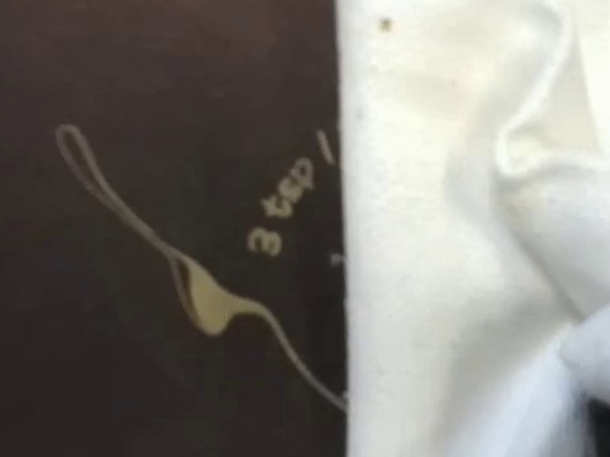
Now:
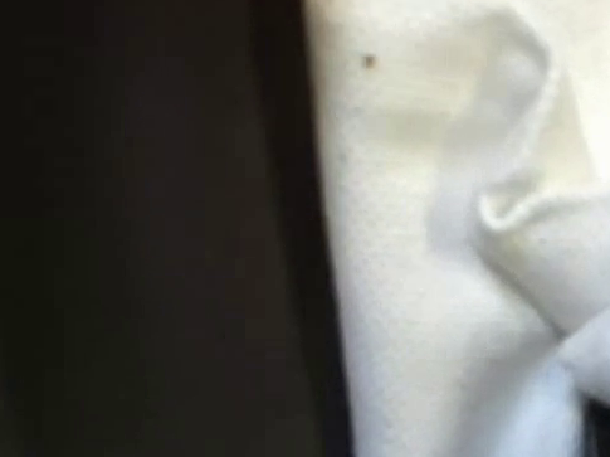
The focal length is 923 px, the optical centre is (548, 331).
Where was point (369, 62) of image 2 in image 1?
moved
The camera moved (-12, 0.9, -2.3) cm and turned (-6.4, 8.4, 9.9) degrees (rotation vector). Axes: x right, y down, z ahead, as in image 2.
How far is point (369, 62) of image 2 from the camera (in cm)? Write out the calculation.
Same point in image 1: it moved, so can't triangulate
Depth by eye ≈ 13.5 cm
